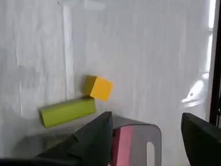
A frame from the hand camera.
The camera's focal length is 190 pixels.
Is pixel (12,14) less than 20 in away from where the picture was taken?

yes

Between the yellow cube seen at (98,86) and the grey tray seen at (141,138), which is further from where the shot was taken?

the grey tray

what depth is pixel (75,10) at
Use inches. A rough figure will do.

11 in

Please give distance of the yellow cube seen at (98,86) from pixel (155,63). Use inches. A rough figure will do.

6 in

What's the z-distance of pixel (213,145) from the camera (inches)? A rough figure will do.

3 in

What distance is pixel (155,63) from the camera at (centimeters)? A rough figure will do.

37 cm

